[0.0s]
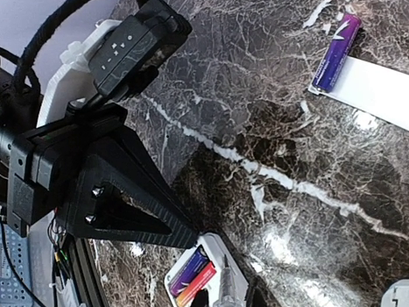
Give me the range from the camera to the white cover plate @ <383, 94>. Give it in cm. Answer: 11.7
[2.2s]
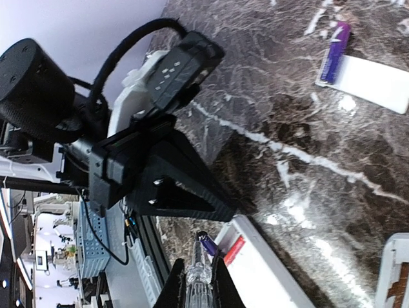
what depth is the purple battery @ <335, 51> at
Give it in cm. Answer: 11.0
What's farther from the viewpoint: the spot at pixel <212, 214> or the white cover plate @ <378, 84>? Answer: spot at pixel <212, 214>
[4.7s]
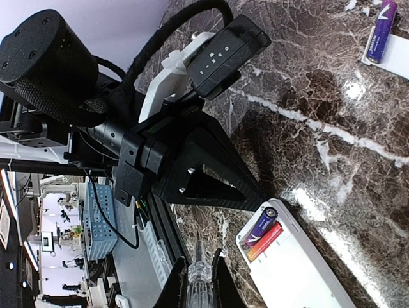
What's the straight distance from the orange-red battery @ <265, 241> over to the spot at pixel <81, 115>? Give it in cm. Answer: 15.9
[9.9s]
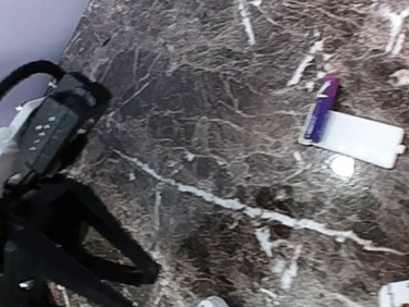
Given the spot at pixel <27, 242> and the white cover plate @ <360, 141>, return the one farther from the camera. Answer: white cover plate @ <360, 141>
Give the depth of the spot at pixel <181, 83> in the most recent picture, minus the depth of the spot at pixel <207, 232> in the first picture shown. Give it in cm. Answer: 14.2
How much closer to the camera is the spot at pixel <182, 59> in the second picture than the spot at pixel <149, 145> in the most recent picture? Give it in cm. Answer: 21.1
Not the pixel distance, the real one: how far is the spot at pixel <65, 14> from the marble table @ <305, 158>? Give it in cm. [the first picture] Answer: 13.1
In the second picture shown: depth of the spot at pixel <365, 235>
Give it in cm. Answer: 9.5
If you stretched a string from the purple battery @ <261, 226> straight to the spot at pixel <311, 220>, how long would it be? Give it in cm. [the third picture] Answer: 3.6
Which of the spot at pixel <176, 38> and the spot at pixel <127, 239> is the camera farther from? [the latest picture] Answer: spot at pixel <176, 38>
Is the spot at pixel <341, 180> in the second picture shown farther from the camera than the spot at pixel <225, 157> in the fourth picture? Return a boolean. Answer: false
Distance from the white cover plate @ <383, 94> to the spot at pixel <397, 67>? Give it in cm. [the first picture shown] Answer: 1.5
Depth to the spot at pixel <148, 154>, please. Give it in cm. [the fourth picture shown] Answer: 32.9
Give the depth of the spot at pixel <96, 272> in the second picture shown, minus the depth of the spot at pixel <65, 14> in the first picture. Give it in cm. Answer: 54.5
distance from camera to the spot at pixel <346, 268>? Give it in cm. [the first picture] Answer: 11.6
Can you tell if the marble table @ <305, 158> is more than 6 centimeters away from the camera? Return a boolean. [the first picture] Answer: true
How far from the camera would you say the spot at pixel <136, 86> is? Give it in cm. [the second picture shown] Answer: 13.4
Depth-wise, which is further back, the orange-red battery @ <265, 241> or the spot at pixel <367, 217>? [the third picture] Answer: orange-red battery @ <265, 241>
